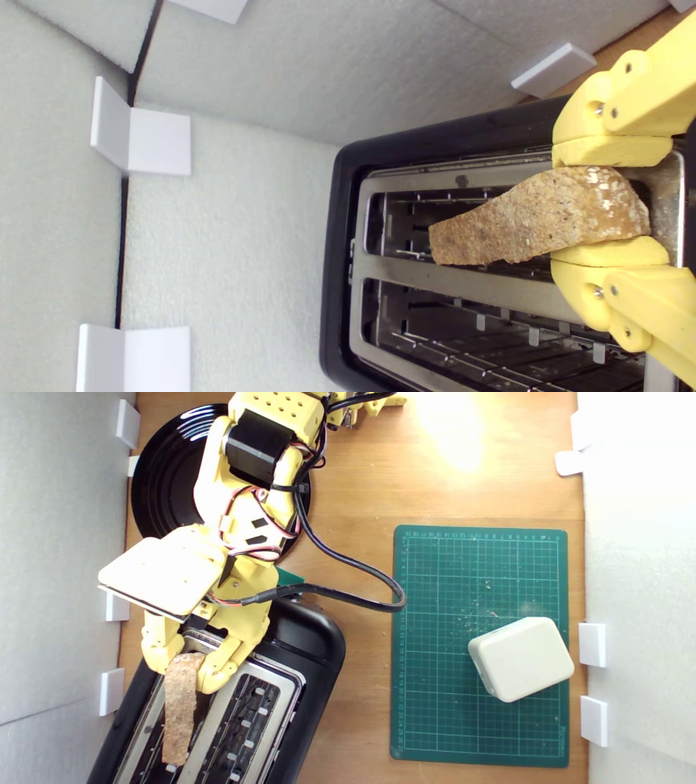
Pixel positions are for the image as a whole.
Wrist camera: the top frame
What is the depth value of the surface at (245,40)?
Roughly 32.1 centimetres from the viewpoint.

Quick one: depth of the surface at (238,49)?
The depth is 33.1 centimetres.

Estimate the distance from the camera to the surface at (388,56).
I'd say 35.2 centimetres.

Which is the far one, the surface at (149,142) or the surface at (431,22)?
It's the surface at (149,142).

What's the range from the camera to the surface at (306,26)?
The surface at (306,26) sits about 31.0 centimetres away.

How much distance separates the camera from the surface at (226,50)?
32.9 centimetres or so.

